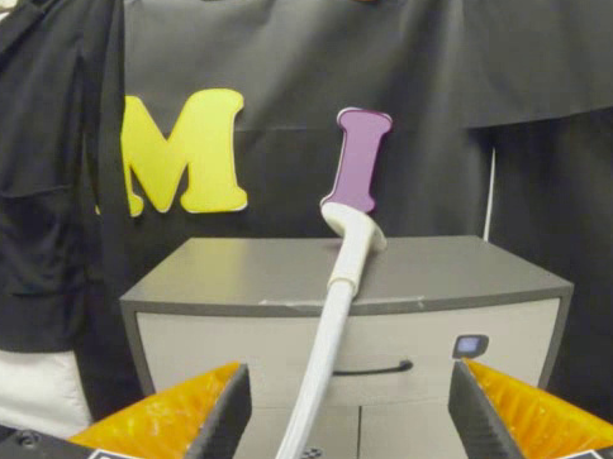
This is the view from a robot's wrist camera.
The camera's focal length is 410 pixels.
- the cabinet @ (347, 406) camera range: 44.3 centimetres
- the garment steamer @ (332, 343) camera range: 36.0 centimetres
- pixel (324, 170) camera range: 94.9 centimetres
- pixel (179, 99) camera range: 85.2 centimetres
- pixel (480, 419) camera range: 10.4 centimetres
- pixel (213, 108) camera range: 86.9 centimetres
